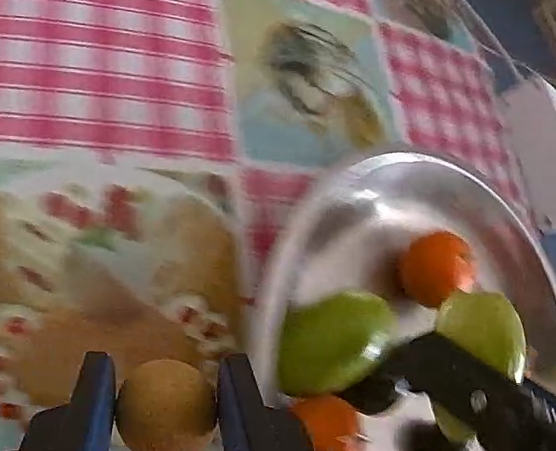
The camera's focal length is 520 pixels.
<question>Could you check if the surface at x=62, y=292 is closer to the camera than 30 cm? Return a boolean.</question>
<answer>true</answer>
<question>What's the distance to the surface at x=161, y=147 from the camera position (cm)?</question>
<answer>around 21.7 cm</answer>
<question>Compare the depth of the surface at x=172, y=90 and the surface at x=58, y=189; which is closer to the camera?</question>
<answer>the surface at x=58, y=189</answer>
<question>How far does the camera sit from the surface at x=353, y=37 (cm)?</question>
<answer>around 31.7 cm</answer>
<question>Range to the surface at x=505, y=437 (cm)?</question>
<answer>around 10.8 cm</answer>
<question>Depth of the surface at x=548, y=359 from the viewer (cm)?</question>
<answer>around 29.0 cm</answer>
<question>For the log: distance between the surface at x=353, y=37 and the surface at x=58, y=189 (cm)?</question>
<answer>around 21.5 cm</answer>
